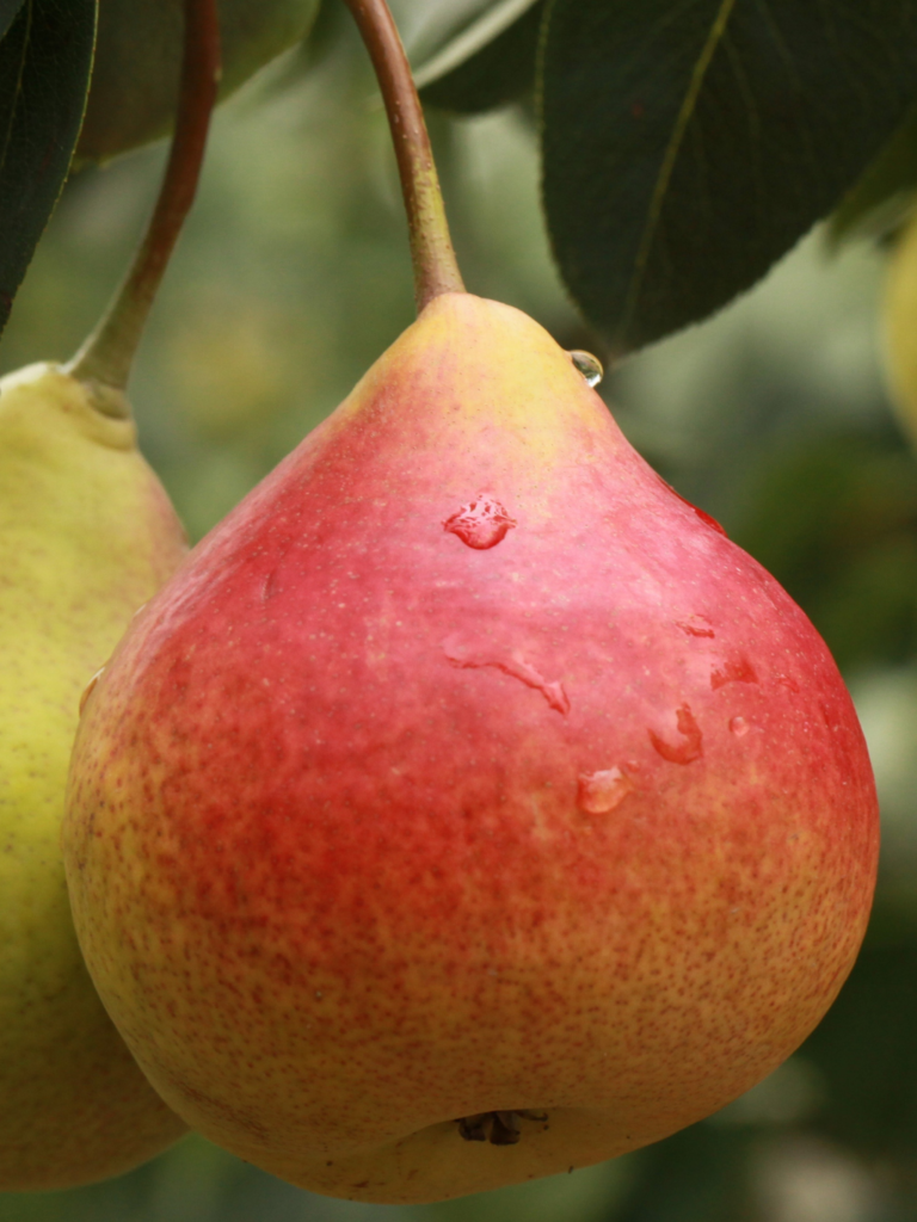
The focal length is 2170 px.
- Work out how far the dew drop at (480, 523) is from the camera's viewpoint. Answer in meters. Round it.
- 0.21 meters.
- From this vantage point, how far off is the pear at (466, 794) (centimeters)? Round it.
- 19 centimeters.
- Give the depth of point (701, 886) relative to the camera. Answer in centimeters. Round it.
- 20 centimeters.
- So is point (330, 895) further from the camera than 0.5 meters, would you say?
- No.
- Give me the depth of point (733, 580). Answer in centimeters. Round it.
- 21 centimeters.
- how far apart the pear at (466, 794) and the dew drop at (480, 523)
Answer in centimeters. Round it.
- 3 centimeters.
